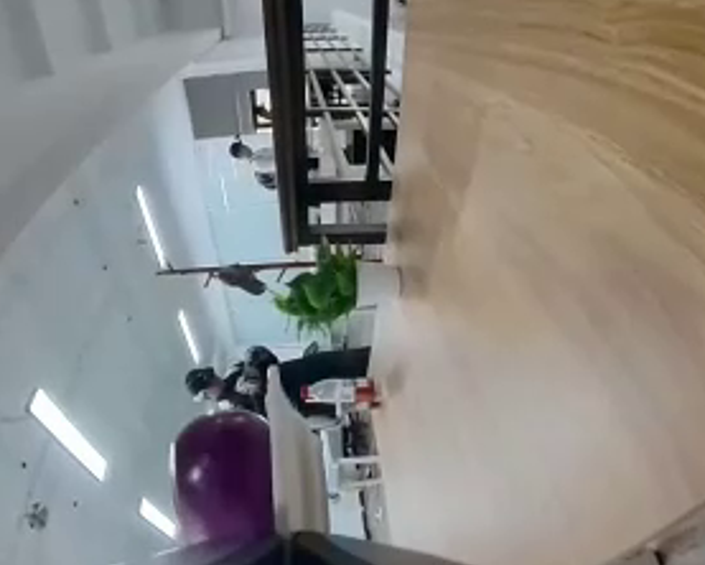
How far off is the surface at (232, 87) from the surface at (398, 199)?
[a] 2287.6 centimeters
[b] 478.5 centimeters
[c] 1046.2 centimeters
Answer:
b
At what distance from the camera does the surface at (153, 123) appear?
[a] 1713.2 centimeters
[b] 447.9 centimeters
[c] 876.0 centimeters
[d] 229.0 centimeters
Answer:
b
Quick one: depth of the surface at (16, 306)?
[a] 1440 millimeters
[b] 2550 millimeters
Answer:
b
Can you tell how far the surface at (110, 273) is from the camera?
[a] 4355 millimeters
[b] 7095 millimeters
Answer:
a
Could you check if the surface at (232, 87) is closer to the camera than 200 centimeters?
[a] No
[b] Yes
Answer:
a
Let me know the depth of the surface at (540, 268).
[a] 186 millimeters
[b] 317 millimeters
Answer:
b
